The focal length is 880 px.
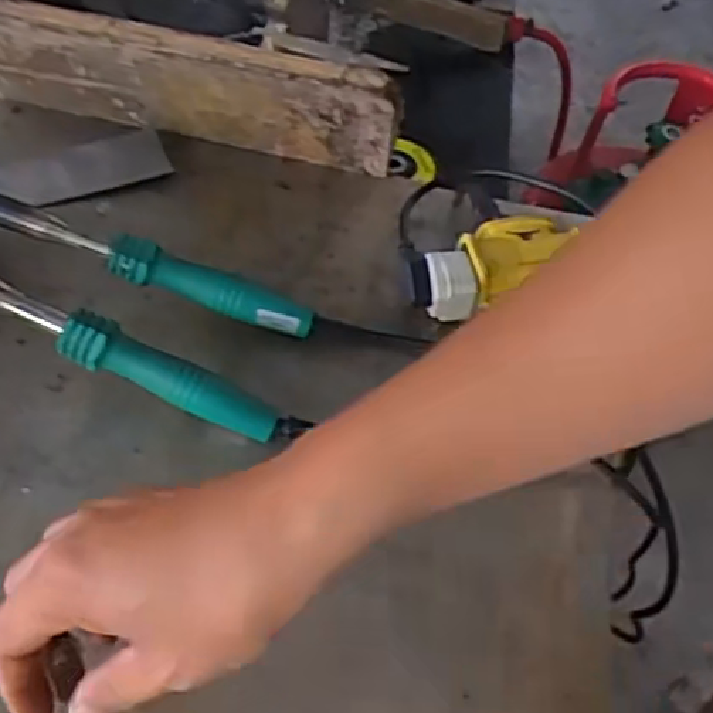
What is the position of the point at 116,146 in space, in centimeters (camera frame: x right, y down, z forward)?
(-17.7, -15.5, 64.1)

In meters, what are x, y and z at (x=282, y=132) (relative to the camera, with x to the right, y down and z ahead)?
(-0.053, -0.160, 0.618)

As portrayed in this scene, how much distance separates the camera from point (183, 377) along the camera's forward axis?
0.485 m

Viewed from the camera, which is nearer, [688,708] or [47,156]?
[47,156]

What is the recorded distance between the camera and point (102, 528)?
319mm

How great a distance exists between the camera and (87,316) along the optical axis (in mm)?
477

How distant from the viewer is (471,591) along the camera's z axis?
45.3 centimetres

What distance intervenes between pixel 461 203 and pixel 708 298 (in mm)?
349

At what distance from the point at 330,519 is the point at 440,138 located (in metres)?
0.977

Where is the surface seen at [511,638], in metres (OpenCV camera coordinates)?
(0.077, 0.140, 0.446)

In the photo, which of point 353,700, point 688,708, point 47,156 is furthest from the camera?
point 688,708

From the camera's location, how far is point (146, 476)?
0.487 m

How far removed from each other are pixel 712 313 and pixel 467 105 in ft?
2.950

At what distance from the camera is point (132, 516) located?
320mm

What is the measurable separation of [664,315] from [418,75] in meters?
0.838

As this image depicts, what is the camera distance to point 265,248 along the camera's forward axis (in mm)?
603

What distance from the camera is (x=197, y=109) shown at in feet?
2.039

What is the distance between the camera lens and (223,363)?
21.55 inches

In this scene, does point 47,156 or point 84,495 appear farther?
point 47,156

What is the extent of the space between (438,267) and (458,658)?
22.7 centimetres

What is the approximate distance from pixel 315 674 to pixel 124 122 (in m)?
0.426

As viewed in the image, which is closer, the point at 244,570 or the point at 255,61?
the point at 244,570

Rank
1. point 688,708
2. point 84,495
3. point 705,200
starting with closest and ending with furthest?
point 705,200, point 84,495, point 688,708
